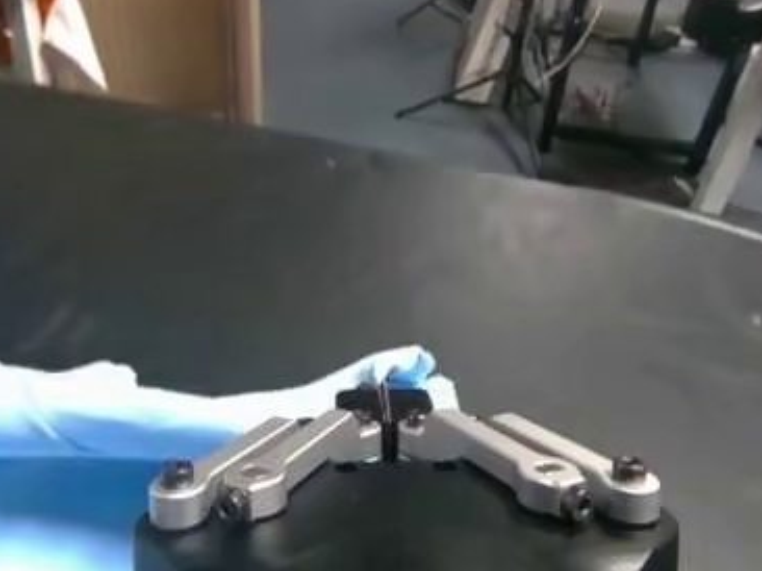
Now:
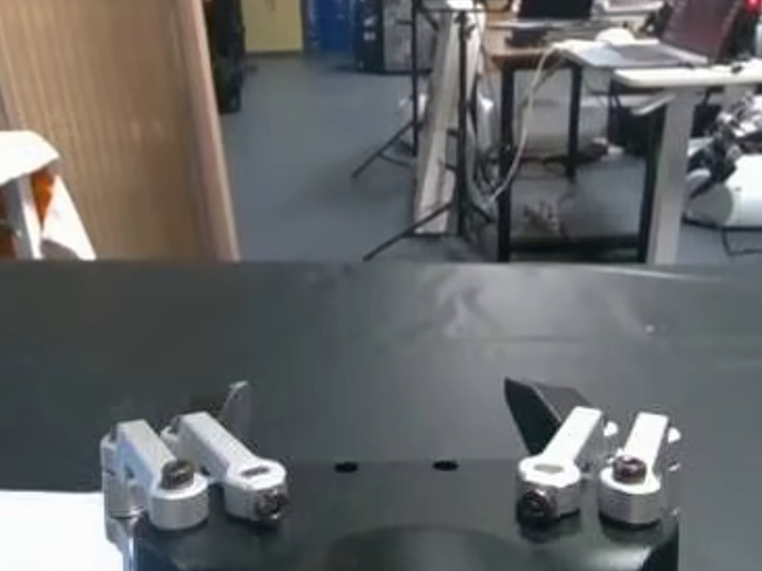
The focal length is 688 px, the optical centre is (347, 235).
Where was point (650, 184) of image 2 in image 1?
[726, 92]
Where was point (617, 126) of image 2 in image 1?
[696, 15]
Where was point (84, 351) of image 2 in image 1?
[23, 216]
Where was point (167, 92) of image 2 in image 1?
out of view
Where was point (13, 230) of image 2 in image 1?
[5, 27]
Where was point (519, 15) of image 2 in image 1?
out of view
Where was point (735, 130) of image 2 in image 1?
out of view
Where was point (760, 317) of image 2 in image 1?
out of view
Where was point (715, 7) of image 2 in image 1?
out of view
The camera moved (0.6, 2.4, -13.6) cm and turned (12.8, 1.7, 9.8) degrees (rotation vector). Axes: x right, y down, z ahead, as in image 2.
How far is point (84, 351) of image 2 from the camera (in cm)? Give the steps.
Same point in image 1: (23, 216)
Lens distortion: small
With the camera's turn undone = (23, 216) rotated by (-12.8, -1.7, -9.8) degrees = (3, 432)
Disparity in x = 3 - 84 = -81 px
Pixels from centre = 3 - 347 = -344 px
Depth = (focal length * move right - pixels from centre * move ahead) / disparity = (688 * 0.6 - (-344) * (-13.6)) / (-81) = (412.8 - 4678.4) / (-81) = -4265.6 / (-81) = 52.7 cm
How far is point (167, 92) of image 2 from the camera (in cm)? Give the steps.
Same point in image 1: out of view, so can't triangulate
Depth by eye ≈ 200.4 cm
